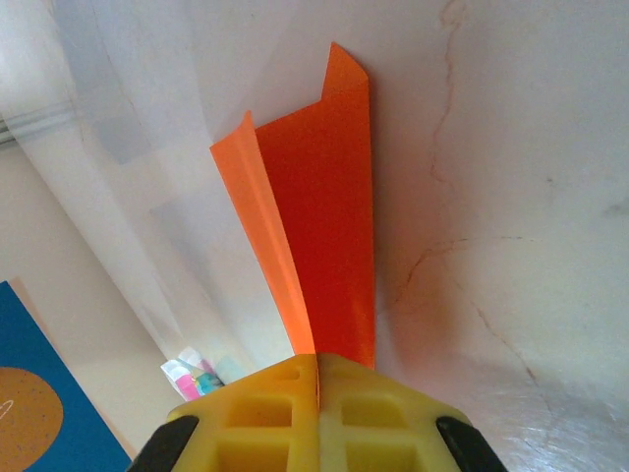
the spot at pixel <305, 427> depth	6.1 centimeters
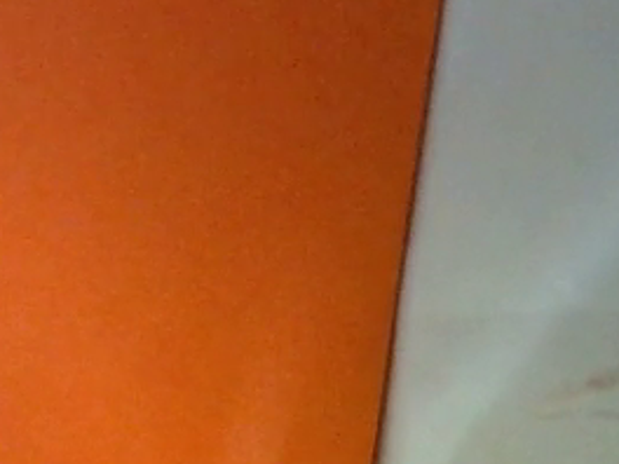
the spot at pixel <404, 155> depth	6.9 centimeters
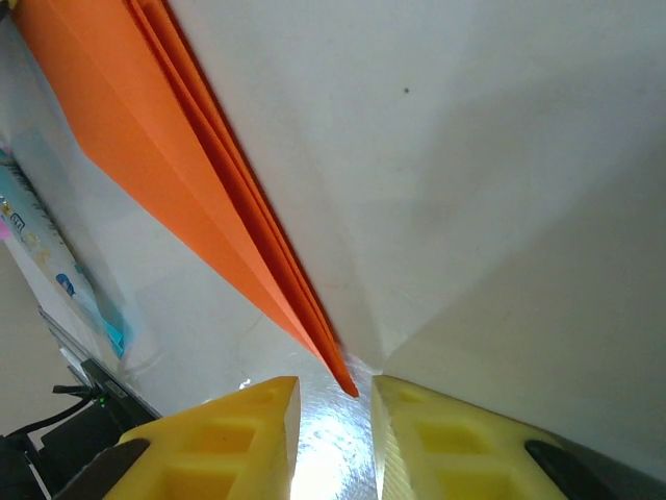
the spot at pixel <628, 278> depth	4.8 centimeters
